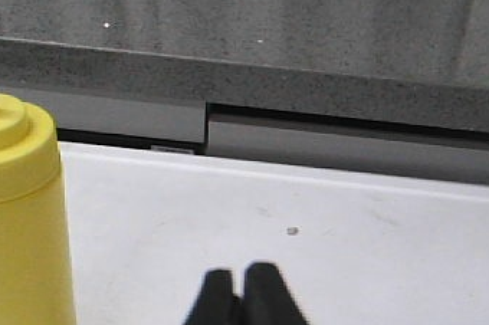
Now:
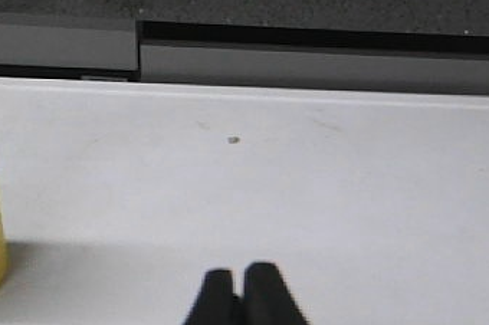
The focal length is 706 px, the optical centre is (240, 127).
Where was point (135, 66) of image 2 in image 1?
[203, 139]
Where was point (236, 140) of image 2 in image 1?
[296, 231]
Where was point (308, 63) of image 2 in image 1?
[369, 148]
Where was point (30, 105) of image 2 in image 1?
[103, 178]
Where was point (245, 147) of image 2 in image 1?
[304, 240]
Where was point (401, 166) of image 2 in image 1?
[456, 273]
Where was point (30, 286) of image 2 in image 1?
out of view
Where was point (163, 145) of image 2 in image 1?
[225, 233]
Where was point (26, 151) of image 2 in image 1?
[98, 232]
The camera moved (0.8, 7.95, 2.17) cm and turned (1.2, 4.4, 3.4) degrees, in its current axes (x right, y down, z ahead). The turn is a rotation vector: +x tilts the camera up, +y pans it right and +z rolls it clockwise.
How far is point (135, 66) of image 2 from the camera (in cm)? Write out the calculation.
In image 1: (203, 139)
Lens distortion: small
Without the rotation = (203, 139) rotated by (-1.2, -4.4, -3.4) degrees = (150, 158)
Disparity in y = 158 - 66 = 92 px
Pixels from centre = 158 - 127 = 31 px
Depth = (focal length · move down - pixels from centre · move ahead) / disparity = (706 · 7.95 - 31 · 2.17) / 92 = (5612.7 - 67.27) / 92 = 5545.43 / 92 = 60.3 cm
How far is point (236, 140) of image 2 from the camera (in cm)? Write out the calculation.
In image 1: (296, 231)
Lens distortion: small
Without the rotation = (296, 231) rotated by (-1.2, -4.4, -3.4) degrees = (248, 244)
Disparity in y = 244 - 140 = 104 px
Pixels from centre = 244 - 127 = 117 px
Depth = (focal length · move down - pixels from centre · move ahead) / disparity = (706 · 7.95 - 117 · 2.17) / 104 = (5612.7 - 253.89) / 104 = 5358.81 / 104 = 51.5 cm
